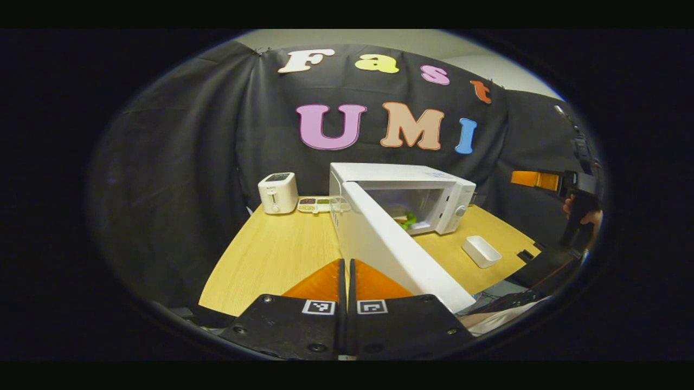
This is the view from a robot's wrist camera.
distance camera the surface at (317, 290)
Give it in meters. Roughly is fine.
0.10 meters.
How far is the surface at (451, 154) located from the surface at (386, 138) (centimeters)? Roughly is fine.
37 centimeters.
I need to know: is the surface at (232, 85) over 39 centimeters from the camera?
Yep.
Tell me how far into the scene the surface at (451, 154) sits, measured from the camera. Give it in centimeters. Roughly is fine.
78 centimeters.
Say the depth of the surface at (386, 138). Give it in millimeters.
801 millimeters.
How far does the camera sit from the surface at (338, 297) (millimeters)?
88 millimeters.
